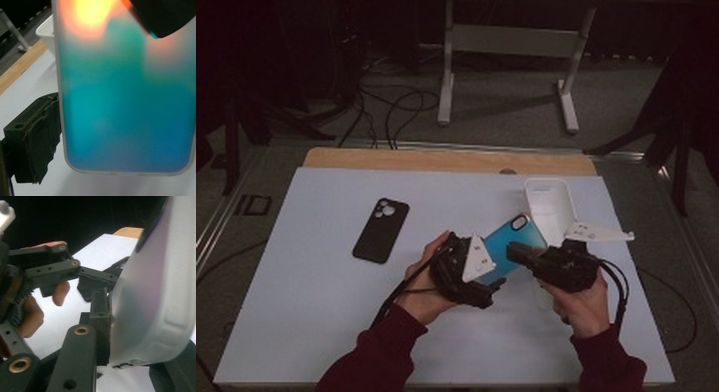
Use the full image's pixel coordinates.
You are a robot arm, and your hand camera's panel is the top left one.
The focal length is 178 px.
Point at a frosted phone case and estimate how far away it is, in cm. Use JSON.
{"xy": [127, 101], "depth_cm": 7.9}
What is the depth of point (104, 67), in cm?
7.4
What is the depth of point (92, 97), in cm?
7.9
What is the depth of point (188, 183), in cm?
18.5
